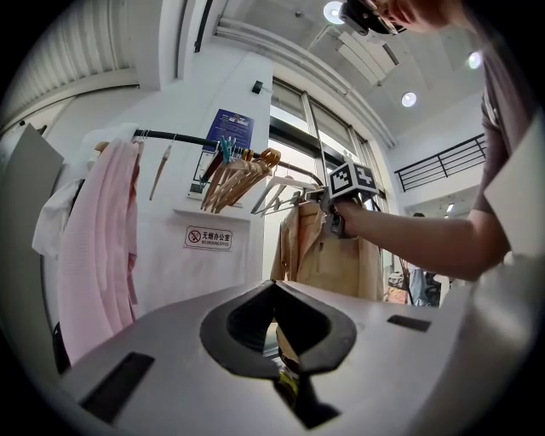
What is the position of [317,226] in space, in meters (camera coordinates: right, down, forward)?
(0.168, 0.035, 0.471)

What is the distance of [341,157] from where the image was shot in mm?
1942

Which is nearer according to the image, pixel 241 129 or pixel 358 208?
pixel 358 208

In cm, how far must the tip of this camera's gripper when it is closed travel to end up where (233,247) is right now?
63.6

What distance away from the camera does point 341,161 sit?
1903 millimetres

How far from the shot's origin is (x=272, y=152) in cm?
28.2

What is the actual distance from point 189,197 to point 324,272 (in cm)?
73.2

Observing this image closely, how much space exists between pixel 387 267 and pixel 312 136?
3.248m

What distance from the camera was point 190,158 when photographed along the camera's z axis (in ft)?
2.118

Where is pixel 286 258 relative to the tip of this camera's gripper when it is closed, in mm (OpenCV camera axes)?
(60, 150, 512)

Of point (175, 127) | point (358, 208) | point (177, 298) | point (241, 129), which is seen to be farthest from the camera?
point (241, 129)

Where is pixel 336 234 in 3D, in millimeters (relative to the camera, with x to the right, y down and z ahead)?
(148, 39, 279)

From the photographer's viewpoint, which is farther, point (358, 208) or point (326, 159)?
point (326, 159)

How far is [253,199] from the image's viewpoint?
0.770 meters

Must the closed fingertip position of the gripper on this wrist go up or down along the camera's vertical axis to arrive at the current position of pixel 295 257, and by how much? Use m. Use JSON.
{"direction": "down", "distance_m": 0.108}

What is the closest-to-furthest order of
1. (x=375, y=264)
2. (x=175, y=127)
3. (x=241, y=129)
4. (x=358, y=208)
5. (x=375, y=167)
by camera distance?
(x=358, y=208)
(x=375, y=264)
(x=175, y=127)
(x=241, y=129)
(x=375, y=167)

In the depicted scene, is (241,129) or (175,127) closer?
(175,127)

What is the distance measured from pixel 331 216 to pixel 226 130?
91.1cm

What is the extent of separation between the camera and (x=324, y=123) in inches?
93.11

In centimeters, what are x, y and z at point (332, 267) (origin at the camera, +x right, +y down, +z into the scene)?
(20.5, 17.2, 40.1)

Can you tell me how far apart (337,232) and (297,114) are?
2.766 metres

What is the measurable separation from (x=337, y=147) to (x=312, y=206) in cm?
247.6

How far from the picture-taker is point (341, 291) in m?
0.347

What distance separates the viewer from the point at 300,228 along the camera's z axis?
0.578m

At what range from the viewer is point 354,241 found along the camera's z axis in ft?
1.194

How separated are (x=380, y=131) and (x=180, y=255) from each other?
224.42 inches

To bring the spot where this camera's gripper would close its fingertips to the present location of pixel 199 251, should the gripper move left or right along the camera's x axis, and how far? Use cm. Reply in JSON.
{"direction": "left", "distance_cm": 39.5}
